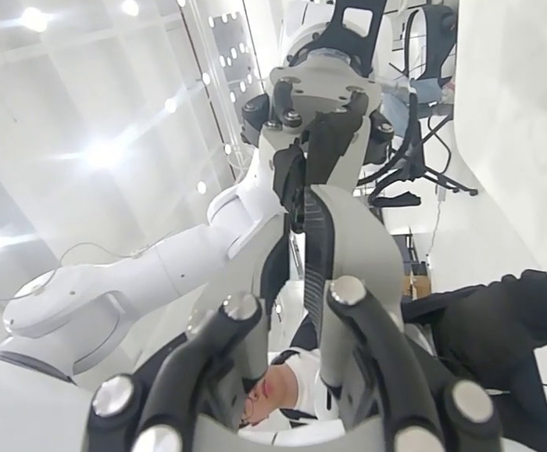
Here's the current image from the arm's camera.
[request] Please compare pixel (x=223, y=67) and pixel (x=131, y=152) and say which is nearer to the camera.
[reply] Pixel (x=131, y=152)
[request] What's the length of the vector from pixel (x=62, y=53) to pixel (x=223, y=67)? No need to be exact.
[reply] 2.9 m
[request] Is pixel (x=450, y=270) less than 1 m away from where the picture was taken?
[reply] No
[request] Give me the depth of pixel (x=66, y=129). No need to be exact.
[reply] 4.7 m
